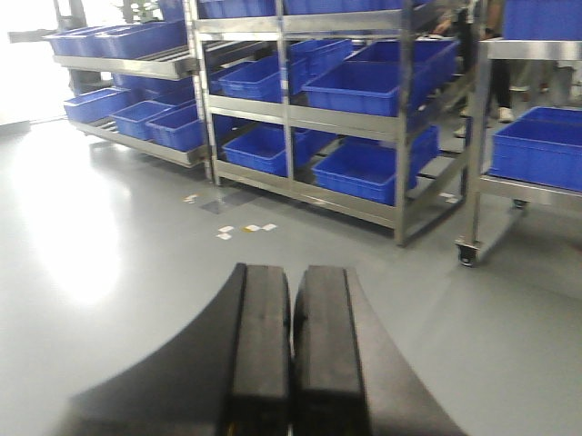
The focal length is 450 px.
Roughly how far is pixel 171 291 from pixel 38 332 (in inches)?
18.05

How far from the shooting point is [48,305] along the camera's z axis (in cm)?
169.0

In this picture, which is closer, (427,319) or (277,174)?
(427,319)

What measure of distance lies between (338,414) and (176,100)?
3.576 metres

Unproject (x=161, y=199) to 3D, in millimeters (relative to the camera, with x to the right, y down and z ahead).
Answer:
(-697, 10, 2605)

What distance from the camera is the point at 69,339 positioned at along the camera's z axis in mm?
1503

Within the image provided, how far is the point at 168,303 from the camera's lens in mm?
1657

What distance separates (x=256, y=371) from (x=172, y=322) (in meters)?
1.579

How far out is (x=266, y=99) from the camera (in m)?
2.307

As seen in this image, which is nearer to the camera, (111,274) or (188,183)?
(111,274)

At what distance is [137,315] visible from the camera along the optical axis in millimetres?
1601

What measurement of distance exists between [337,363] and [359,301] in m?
0.022

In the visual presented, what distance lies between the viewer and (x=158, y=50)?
301.4 cm

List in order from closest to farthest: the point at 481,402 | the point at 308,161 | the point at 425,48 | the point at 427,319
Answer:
the point at 481,402, the point at 427,319, the point at 425,48, the point at 308,161

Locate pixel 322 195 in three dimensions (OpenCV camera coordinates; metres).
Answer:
(0.197, -0.010, 2.164)

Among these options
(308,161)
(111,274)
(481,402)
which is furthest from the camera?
(308,161)

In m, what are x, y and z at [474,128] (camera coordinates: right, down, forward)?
(0.681, -0.246, 1.601)

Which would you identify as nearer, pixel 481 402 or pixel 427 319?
pixel 481 402

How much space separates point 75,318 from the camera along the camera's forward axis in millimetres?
1609

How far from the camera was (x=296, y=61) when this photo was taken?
240.8 cm

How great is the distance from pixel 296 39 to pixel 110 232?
1.291 m

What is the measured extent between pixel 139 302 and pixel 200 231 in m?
0.586

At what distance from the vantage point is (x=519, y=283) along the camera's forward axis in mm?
1634
